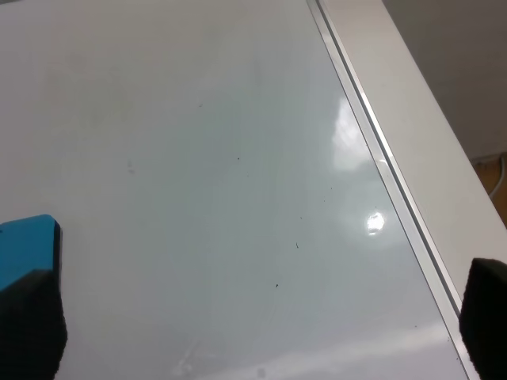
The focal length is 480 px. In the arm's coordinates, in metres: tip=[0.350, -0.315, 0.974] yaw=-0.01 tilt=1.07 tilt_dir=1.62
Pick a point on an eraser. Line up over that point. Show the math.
Eraser: pixel (28, 241)
Spot straight below the gripper: below the picture
Gap right in the picture ≈ -0.207 m
Gap up in the picture ≈ 0.163 m
Picture right, in the arm's axes = (cos(yaw), sin(yaw)) = (cos(-0.01), sin(-0.01)) = (1.000, -0.010)
Picture up, in the arm's axes = (-sin(yaw), cos(yaw)) = (0.010, 1.000)
Move = gap right × picture right + gap up × picture up = -0.207 × (1.000, -0.010) + 0.163 × (0.010, 1.000) = (-0.205, 0.165) m
Goal = tip + move = (0.350, -0.315) + (-0.205, 0.165) = (0.145, -0.150) m
Distance to move = √((-0.205)² + 0.165²) = 0.263 m
Lined up to begin with (within 0.02 m)? 0.263 ≥ 0.02, so no
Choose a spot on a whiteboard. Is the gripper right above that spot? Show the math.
Whiteboard: pixel (198, 119)
Spot straight below the gripper: below the picture
Gap right in the picture ≈ -0.077 m
Gap up in the picture ≈ 0.294 m
Picture right, in the arm's axes = (cos(yaw), sin(yaw)) = (cos(-0.01), sin(-0.01)) = (1.000, -0.010)
Picture up, in the arm's axes = (-sin(yaw), cos(yaw)) = (0.010, 1.000)
Move = gap right × picture right + gap up × picture up = -0.077 × (1.000, -0.010) + 0.294 × (0.010, 1.000) = (-0.074, 0.295) m
Goal = tip + move = (0.350, -0.315) + (-0.074, 0.295) = (0.276, -0.020) m
Distance to move = √((-0.074)² + 0.295²) = 0.304 m
Lined up (within 0.02 m)? 0.304 ≥ 0.02, so no
